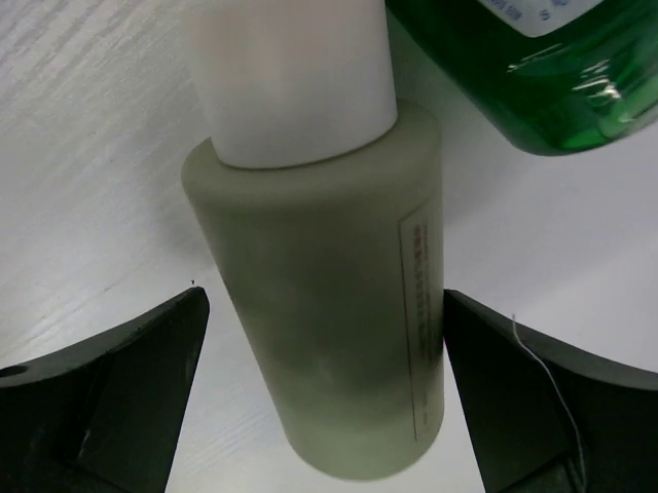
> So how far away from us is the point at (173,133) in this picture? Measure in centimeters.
Maybe 13.3 cm.
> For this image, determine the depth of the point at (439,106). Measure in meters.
The camera is 0.145 m from the point at (439,106).
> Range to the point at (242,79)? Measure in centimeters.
That's 8.2 cm.
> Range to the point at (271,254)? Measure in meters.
0.091 m.
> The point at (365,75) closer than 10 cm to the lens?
Yep.
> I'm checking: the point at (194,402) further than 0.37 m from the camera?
Nope.
